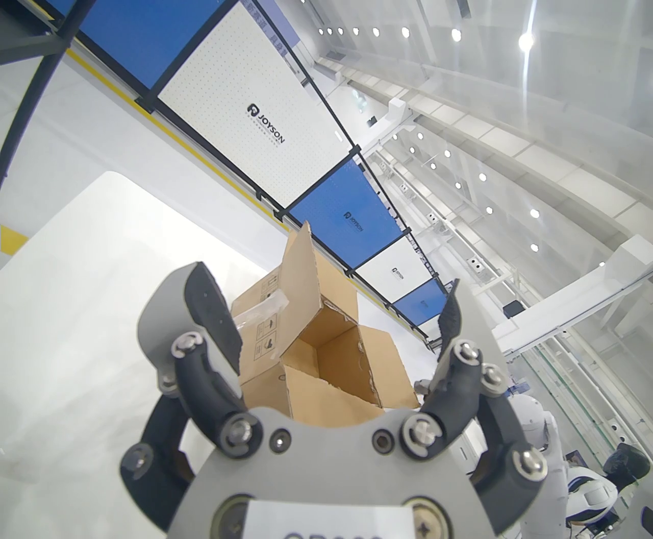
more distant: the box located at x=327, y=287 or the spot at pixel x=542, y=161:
the spot at pixel x=542, y=161
